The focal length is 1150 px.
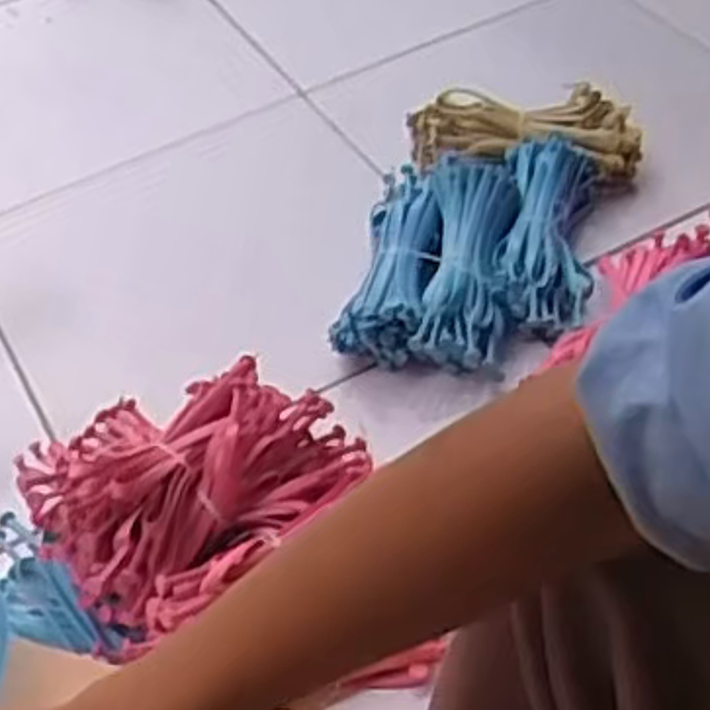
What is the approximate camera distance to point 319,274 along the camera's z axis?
1205 millimetres

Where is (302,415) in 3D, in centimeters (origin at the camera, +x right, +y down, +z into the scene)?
(-3.7, 4.3, 81.7)

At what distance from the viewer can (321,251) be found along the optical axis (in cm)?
119.2

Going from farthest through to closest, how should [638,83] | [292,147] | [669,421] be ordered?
[638,83], [292,147], [669,421]

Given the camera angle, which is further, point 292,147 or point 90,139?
point 90,139

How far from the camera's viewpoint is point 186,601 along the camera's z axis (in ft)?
2.383

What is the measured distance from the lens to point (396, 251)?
3.119 ft

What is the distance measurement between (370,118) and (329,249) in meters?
0.166

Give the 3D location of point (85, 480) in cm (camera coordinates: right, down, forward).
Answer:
(-17.6, 8.2, 75.6)

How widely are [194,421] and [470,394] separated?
241mm

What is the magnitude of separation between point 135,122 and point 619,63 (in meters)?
0.623

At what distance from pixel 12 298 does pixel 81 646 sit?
19.63 inches

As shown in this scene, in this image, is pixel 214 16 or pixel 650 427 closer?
pixel 650 427

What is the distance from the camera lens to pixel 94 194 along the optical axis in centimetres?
113.3

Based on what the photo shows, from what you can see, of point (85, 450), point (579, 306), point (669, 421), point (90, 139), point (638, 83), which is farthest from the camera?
point (90, 139)

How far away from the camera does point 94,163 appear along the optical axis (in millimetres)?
1570

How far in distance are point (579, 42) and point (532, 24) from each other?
78 mm

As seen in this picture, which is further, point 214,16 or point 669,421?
point 214,16

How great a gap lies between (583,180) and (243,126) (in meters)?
0.334

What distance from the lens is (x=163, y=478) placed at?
78.4 cm

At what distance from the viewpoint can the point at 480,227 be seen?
952mm

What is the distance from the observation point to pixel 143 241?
1.173 metres

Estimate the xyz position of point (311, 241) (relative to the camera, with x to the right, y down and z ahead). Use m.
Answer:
(-0.044, -0.116, 1.188)
